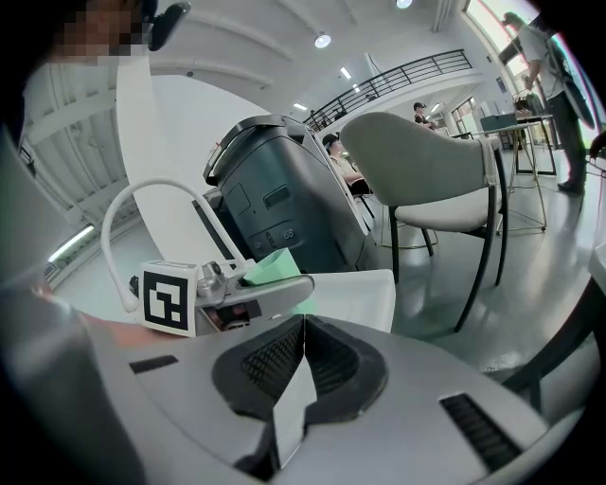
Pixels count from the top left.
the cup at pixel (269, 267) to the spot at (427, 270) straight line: 37.1 in
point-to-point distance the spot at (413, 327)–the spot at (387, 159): 26.3 in
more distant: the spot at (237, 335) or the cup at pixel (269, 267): The cup at pixel (269, 267)
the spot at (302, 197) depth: 20.6 in
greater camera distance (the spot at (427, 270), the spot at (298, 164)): The spot at (427, 270)
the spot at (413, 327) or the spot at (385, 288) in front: The spot at (385, 288)
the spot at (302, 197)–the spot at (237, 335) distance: 20.1 in
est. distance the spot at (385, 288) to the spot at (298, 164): 20.0 in
